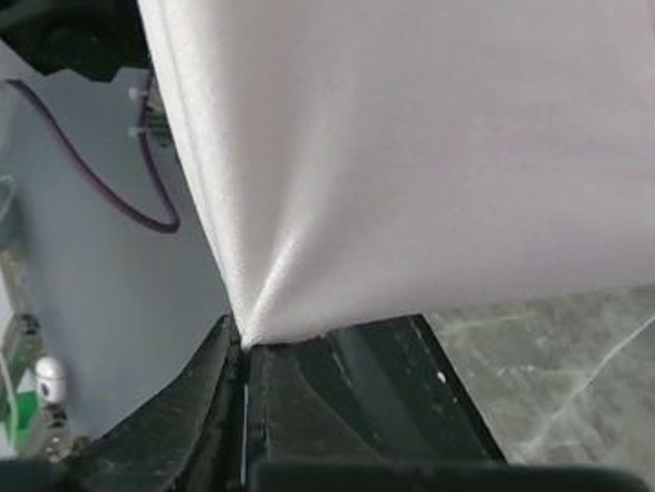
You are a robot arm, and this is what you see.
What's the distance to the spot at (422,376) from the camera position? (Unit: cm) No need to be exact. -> Somewhere near 39 cm.
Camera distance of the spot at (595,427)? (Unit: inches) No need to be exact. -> It's 12 in away.
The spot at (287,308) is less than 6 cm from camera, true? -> no
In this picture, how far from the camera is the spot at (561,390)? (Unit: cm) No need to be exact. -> Depth: 33 cm.
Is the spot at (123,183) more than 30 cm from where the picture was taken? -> yes
